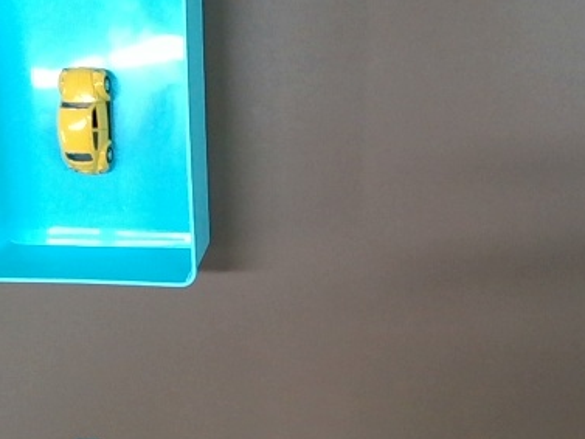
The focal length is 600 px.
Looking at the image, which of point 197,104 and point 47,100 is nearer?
point 197,104

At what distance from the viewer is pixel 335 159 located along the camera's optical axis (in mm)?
618

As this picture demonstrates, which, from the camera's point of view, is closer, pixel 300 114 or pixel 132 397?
pixel 300 114

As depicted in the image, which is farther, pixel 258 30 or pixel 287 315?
pixel 287 315

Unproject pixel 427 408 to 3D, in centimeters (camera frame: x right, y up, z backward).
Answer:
(15.3, -21.5, -66.5)

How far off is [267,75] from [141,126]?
14.0 cm

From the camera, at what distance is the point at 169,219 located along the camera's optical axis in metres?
0.647

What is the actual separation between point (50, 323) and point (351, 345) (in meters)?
0.338

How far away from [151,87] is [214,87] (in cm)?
6.5

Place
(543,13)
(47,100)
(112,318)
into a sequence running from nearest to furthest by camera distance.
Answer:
1. (543,13)
2. (47,100)
3. (112,318)

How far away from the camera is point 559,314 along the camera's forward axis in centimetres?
63.0

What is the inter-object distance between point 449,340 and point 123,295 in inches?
14.23

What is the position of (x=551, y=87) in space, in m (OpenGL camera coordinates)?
(0.255, 0.130, -0.586)

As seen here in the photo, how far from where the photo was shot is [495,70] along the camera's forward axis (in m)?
0.587

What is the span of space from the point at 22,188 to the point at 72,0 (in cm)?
19.9

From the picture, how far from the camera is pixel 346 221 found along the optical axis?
630 mm

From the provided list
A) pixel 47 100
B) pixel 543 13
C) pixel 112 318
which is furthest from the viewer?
pixel 112 318

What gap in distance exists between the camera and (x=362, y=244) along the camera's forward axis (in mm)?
633

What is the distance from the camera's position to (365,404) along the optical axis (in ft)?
2.196

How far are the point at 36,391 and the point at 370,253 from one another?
41.8 cm

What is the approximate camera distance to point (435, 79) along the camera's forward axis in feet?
1.948

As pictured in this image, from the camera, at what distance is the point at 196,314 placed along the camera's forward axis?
26.16 inches

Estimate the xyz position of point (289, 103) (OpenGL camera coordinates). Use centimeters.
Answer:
(-0.2, 11.6, -61.1)
